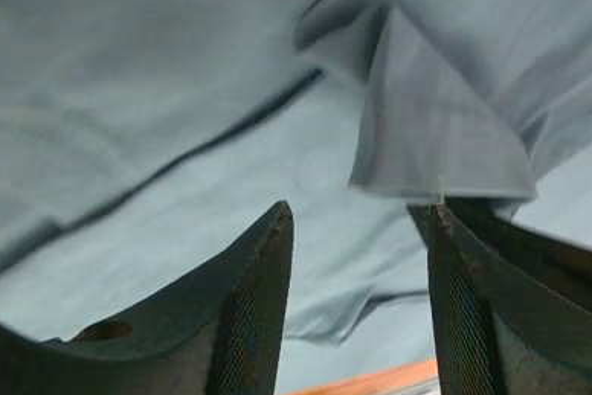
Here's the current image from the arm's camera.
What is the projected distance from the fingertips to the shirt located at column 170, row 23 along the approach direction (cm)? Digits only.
2.3
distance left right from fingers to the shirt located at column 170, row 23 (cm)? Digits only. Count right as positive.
-4.2
